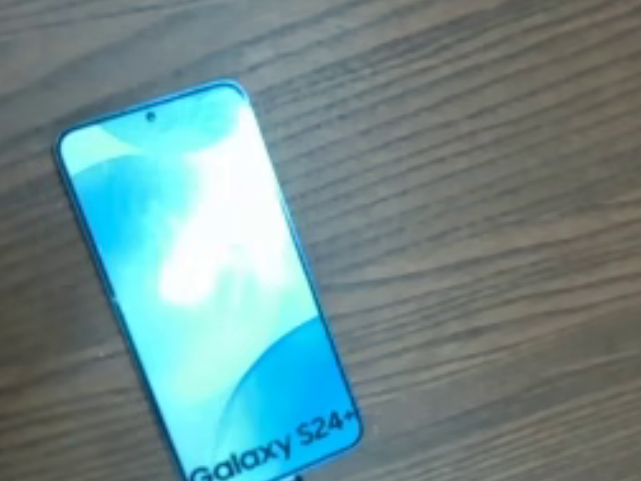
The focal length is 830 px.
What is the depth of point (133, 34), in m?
0.322
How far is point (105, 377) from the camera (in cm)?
31.9
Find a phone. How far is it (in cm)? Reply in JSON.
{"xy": [166, 164], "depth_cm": 31.7}
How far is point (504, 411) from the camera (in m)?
0.374
